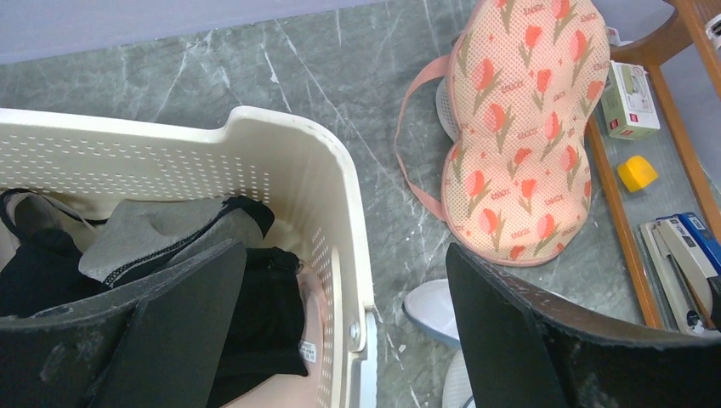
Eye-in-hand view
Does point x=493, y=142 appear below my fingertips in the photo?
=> No.
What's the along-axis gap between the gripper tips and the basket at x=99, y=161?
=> About 5 inches.
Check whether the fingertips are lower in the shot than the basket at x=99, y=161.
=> Yes.
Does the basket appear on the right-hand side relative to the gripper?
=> No.
